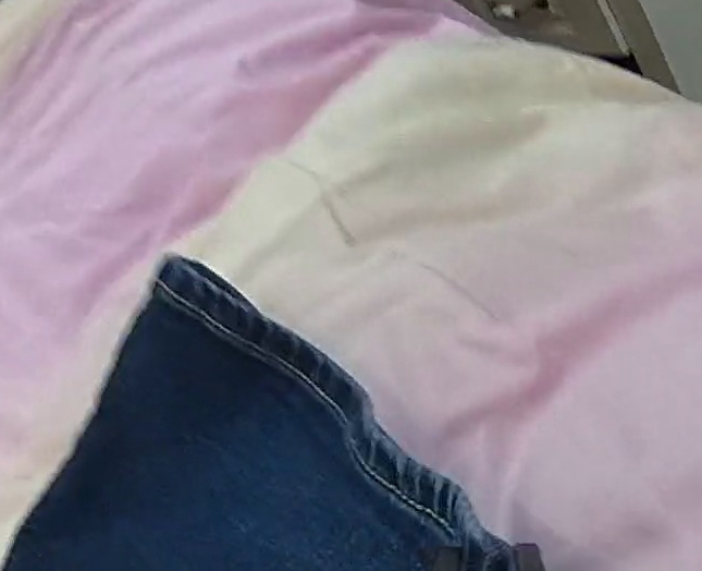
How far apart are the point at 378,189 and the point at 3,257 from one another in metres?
0.307

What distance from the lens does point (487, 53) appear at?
39.2 cm

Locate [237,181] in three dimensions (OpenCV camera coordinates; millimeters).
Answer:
(-59, -54, 422)

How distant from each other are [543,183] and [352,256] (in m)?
0.082

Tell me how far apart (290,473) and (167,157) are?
0.992ft

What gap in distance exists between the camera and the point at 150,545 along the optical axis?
0.695ft

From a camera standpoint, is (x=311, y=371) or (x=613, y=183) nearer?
(x=311, y=371)

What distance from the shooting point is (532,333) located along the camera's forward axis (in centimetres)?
24.2

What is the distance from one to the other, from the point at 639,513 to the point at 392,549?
0.056 m

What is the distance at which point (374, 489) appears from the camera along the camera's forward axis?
17.7 cm

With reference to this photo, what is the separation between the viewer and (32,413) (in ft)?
1.334

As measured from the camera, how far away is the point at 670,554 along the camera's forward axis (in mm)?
157

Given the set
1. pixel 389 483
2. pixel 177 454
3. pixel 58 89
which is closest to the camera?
pixel 389 483

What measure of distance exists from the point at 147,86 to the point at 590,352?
0.372m

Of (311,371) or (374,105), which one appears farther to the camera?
(374,105)

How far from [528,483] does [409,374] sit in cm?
5.6

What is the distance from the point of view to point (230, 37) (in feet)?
1.622

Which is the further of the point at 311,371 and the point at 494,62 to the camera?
the point at 494,62

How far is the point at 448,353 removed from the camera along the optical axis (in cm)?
24.5

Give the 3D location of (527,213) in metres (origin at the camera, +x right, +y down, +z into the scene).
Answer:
(0.064, -0.027, 0.296)

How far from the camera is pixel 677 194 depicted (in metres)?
0.285

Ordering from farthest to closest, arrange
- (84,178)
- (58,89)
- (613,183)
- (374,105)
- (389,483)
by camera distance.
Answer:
(58,89)
(84,178)
(374,105)
(613,183)
(389,483)

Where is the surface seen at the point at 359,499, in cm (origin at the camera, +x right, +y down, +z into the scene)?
(0.1, 4.8, 18.0)
